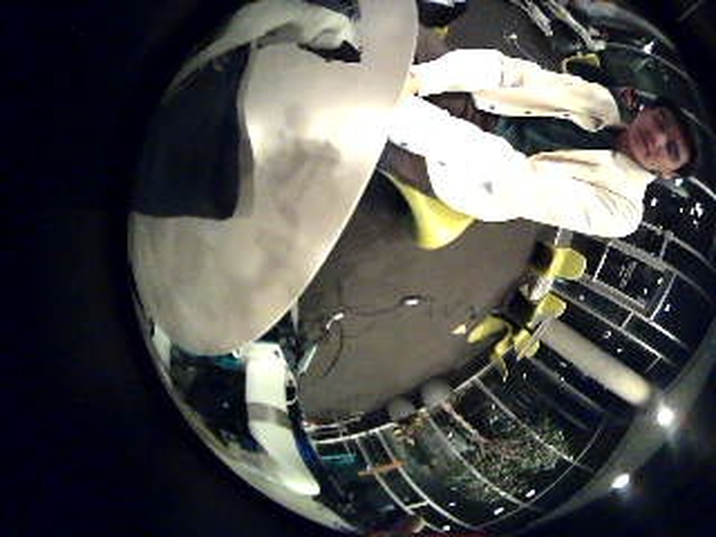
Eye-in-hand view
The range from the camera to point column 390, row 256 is 1.11 metres.
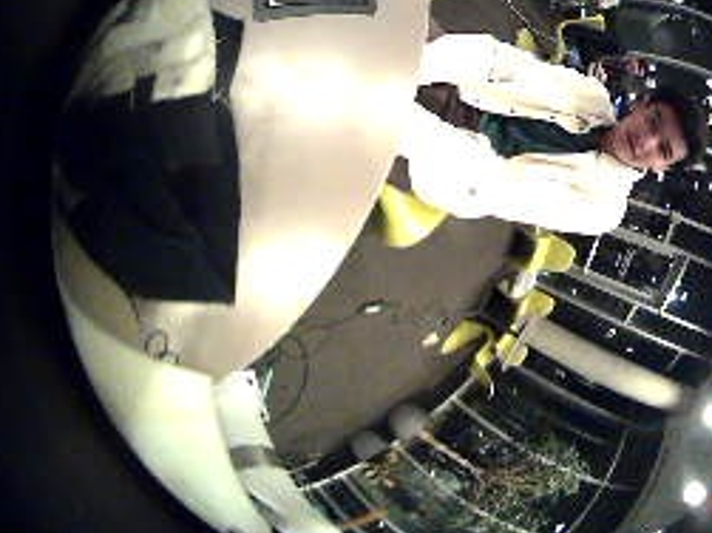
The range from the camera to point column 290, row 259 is 0.26 metres.
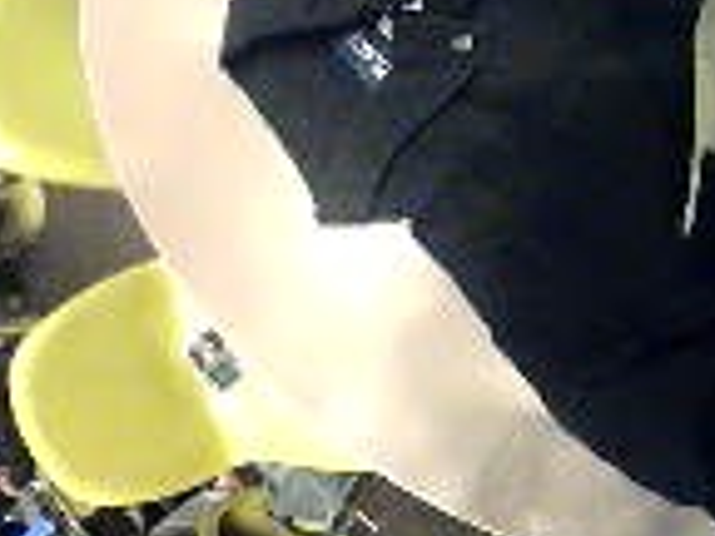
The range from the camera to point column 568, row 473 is 0.16 metres.
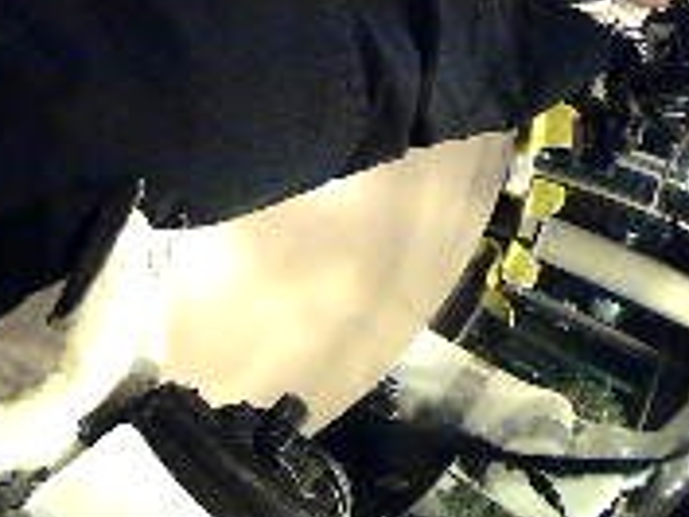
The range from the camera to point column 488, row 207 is 0.39 metres.
